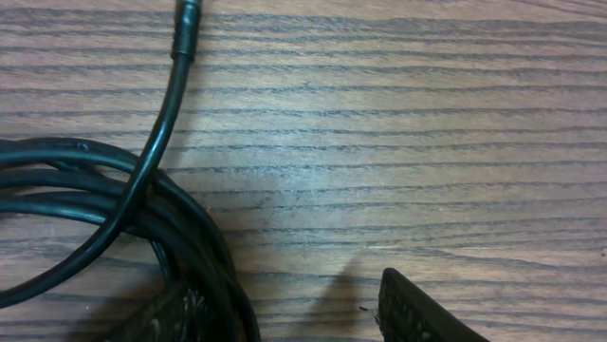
Q: Which of these two is further from the camera: pixel (484, 187), pixel (281, 297)?
A: pixel (484, 187)
Q: Tell me the distance from the camera to pixel (51, 157). Round it.
A: 0.09m
Q: If I'm looking through this camera, how far away is pixel (227, 154)? Round it.
A: 0.11m
Q: Calculate the distance from pixel (484, 187) to pixel (51, 157). Round it.
A: 0.16m
Q: Give the depth of pixel (293, 259) relative to the camera. Round it.
A: 0.11m
Q: quick q: pixel (551, 118) under 0.3m from the cam? Yes or no?
A: yes
Q: For this image, determine the depth of pixel (386, 112). Round it.
A: 0.13m
